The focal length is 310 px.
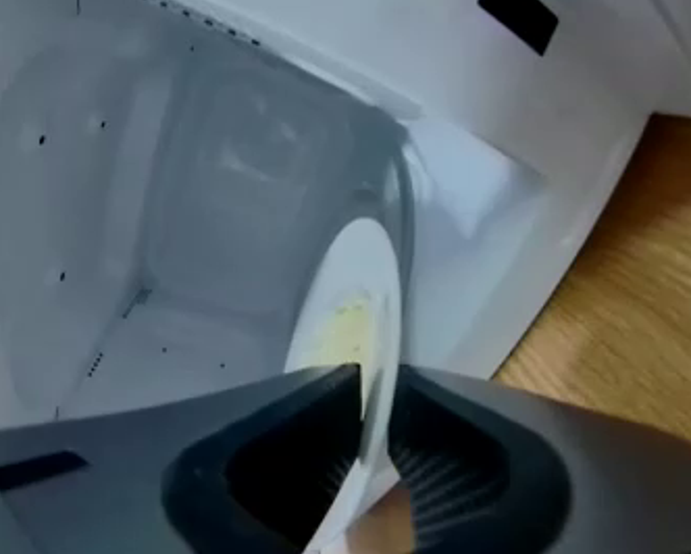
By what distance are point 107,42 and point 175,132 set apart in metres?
0.118

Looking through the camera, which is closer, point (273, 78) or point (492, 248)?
point (492, 248)

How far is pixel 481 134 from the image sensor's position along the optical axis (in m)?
0.067

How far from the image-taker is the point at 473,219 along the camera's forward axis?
10.7 cm

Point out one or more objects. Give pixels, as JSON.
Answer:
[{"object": "plate", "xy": [352, 305]}]

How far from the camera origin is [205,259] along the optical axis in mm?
339

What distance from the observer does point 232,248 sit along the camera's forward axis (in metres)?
0.332

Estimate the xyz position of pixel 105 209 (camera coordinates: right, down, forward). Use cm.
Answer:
(-22.2, -5.3, 25.0)

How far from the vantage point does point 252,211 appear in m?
0.312

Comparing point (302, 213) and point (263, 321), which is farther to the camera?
point (263, 321)

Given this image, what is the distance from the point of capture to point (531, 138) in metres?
0.069

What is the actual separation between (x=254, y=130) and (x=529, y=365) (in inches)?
11.20

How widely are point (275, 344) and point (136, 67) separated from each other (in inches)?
11.52

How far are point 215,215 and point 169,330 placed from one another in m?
0.144

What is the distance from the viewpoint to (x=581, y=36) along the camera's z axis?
0.172 feet

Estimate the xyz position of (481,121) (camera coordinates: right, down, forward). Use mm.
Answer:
(33, -37, 65)

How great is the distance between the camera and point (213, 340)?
360 mm

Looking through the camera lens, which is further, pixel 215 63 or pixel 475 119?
pixel 215 63
